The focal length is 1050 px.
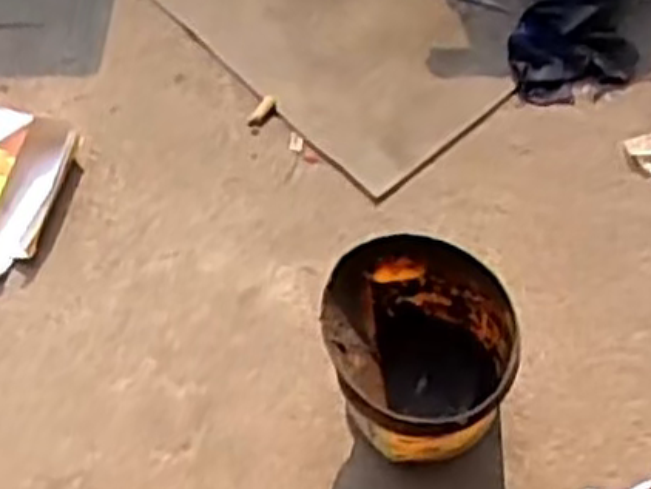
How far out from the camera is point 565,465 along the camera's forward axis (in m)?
0.698

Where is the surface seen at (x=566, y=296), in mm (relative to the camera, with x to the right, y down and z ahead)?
(176, 39, 754)

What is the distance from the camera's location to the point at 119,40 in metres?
0.889

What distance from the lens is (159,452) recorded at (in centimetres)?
72.6

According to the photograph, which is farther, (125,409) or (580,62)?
(580,62)

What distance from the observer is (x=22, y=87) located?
868 millimetres

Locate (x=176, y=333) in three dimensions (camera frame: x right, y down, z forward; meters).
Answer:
(-0.106, 0.063, 0.769)

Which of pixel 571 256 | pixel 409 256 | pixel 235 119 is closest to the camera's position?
pixel 409 256

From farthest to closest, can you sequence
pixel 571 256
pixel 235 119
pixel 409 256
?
1. pixel 235 119
2. pixel 571 256
3. pixel 409 256

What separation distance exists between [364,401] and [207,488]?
0.144 metres

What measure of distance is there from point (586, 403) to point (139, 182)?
1.245ft

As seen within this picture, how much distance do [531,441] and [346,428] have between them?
12.6 cm

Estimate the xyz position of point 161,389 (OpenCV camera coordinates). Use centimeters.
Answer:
(-11.3, 10.0, 74.7)

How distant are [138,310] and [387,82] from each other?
0.881 ft

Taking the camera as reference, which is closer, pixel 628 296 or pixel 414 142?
pixel 628 296

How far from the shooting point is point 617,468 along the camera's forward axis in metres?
0.692

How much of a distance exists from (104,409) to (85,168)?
0.648 ft

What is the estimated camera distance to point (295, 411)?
73.6cm

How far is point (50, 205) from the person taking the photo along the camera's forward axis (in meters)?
0.809

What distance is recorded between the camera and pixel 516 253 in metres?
0.774

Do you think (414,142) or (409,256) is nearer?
(409,256)

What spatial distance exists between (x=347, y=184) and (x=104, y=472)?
0.271m

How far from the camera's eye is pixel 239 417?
0.735 metres
